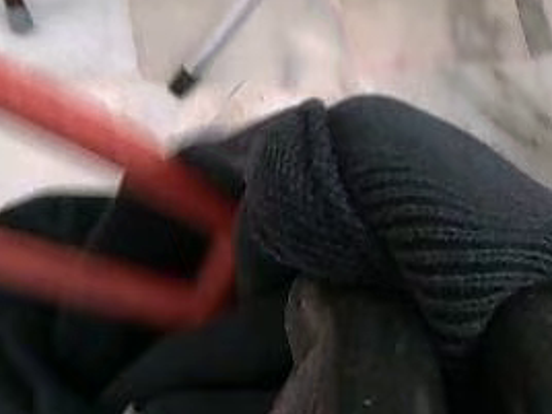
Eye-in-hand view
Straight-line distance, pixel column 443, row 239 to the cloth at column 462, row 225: 2 millimetres.
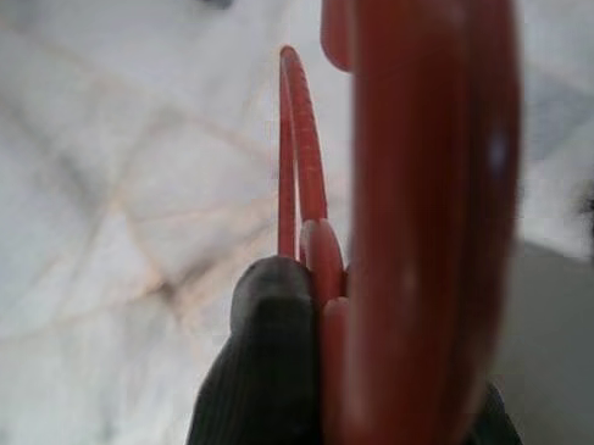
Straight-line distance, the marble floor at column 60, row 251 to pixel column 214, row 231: 226 millimetres.
